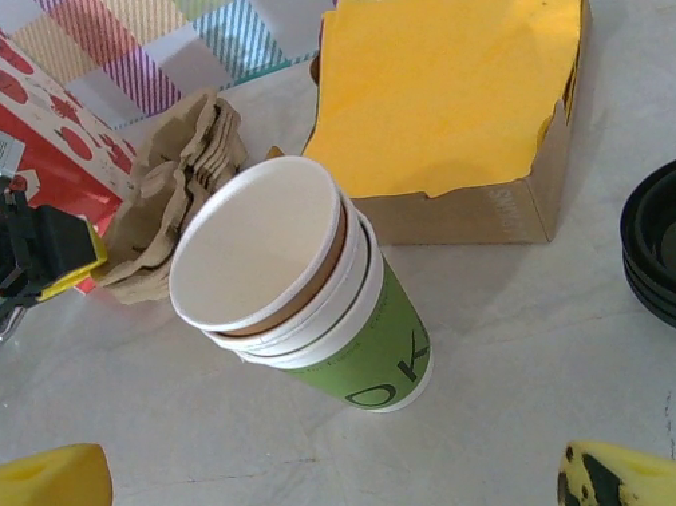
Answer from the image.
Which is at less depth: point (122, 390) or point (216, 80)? Between point (122, 390) and point (216, 80), the one closer to the camera is point (122, 390).
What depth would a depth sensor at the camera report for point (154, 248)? From the viewpoint of this photo, point (154, 248) is 39.8 centimeters away.
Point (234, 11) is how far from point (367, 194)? From point (367, 194) to point (234, 11) it is 35.8 centimeters.
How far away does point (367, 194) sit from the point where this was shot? In camera coordinates, point (367, 194) has a depth of 36.4 centimeters.
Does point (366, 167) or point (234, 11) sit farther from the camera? Ranking point (366, 167) and point (234, 11) by depth, the farther comes out as point (234, 11).
